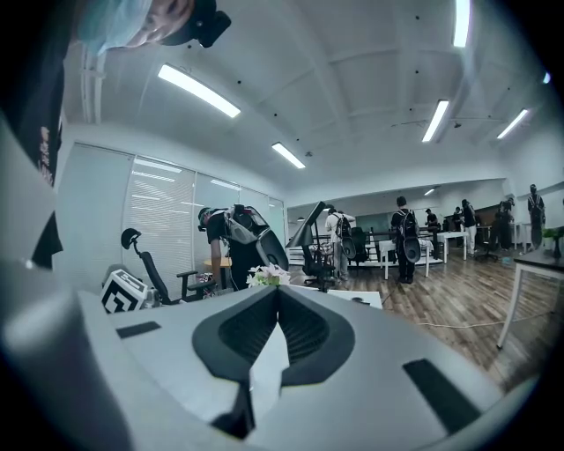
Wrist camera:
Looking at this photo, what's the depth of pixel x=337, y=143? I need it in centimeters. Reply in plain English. Measured from the camera, pixel x=337, y=143 is 343.2 cm away.
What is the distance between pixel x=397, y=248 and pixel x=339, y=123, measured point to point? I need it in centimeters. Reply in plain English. The actual distance between pixel x=397, y=248 and pixel x=339, y=123 is close to 314.2 cm.
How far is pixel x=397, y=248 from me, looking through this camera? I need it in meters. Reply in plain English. In this image, the depth of pixel x=397, y=248 is roughly 2.056 m.
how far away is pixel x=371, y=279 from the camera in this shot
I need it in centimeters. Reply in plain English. Pixel x=371, y=279 lies at roughly 238.6 cm from the camera.
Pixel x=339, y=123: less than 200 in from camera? Yes
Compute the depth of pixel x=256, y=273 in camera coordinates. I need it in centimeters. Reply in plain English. From the viewpoint of this photo, pixel x=256, y=273 is 63.4 cm away.
